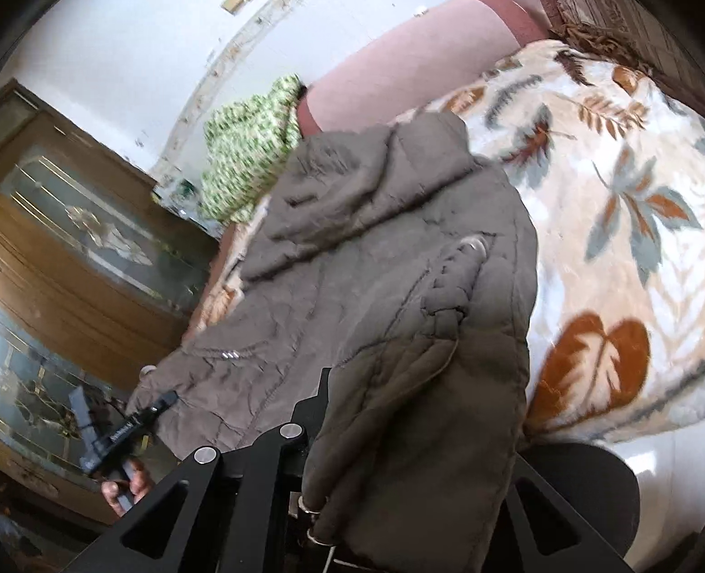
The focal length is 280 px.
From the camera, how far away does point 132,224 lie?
1.075 m

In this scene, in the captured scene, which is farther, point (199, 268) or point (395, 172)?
point (199, 268)

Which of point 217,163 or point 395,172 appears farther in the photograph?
point 217,163

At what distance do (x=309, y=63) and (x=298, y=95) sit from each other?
0.477 feet

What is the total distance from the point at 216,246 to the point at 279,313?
1.253m

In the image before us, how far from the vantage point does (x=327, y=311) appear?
12.33 inches

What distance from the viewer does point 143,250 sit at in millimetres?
1104

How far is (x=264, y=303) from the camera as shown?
1.364 feet

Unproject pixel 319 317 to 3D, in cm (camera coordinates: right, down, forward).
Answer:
(-3.8, 3.5, 31.8)

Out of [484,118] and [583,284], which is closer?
[583,284]

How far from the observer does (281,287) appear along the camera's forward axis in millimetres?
418

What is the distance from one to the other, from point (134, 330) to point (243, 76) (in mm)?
1191

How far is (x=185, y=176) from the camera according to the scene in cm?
118.5

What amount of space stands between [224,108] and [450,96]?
89.5cm

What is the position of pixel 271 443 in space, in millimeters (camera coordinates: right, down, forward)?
(-24, 47, 72)

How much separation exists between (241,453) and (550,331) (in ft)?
0.692

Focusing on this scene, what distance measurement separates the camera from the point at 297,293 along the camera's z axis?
378mm

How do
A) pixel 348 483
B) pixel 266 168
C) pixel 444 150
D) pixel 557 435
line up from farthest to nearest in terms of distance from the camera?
pixel 266 168, pixel 444 150, pixel 557 435, pixel 348 483

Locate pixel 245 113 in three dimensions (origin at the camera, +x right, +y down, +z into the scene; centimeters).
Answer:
(-40.4, -67.3, 87.0)

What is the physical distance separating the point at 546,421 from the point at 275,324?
1.075 feet

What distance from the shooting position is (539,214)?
0.230 m

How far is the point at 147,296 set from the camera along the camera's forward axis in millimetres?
1081

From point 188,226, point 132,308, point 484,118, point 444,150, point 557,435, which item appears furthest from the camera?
point 188,226
